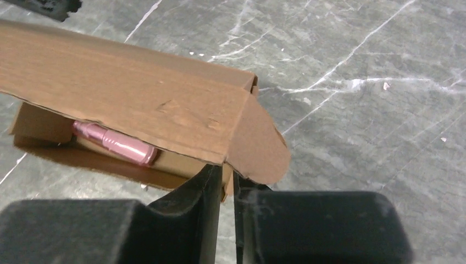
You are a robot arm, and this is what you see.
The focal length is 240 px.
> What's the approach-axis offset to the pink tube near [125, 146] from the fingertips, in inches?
1.9
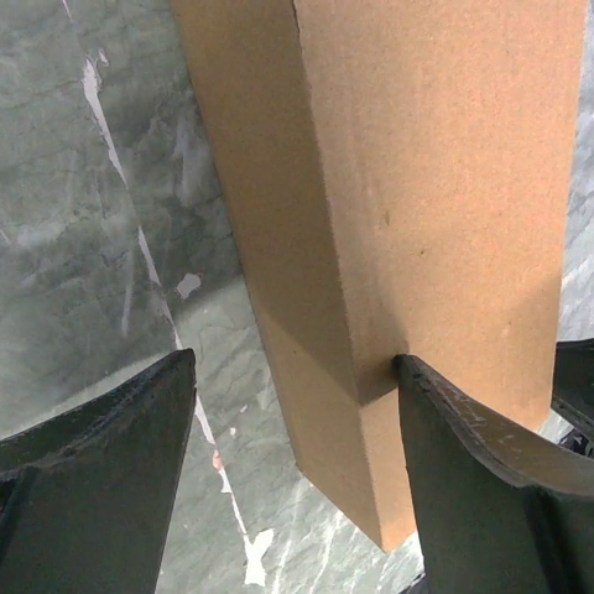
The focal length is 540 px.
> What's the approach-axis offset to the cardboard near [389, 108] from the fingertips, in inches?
0.9
